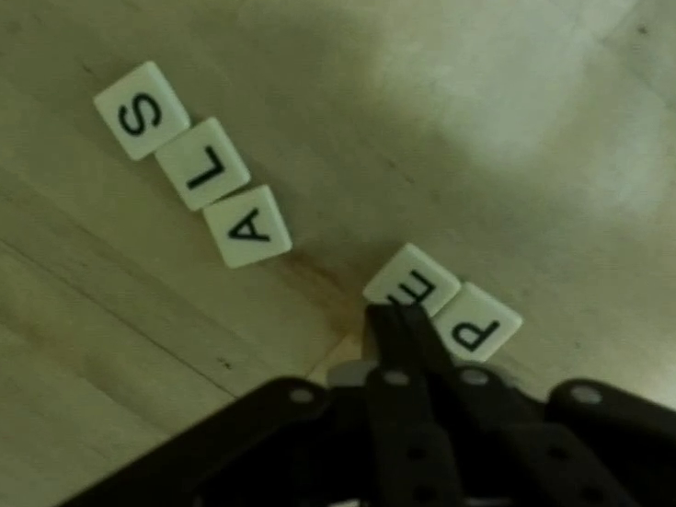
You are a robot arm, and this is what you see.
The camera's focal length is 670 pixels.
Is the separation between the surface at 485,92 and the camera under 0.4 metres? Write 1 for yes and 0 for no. 1
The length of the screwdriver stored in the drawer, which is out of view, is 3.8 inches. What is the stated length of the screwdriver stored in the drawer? 3.8 inches
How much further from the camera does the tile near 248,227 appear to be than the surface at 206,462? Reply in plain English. That's about 0.078 metres.
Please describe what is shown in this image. A dark mechanical gripper is positioned over a wooden surface on which several pale, square tiles bearing black letters are arranged in two groups.
